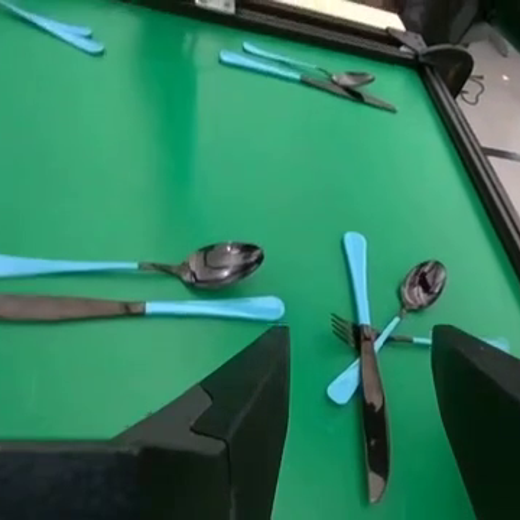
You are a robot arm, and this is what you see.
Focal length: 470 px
To drop the dark blade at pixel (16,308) out of the shot soonest, which way should the camera pan, left or right? right
Sweeping across the picture rightward, which of the dark blade or the blue handle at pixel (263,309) gets touched last? the blue handle
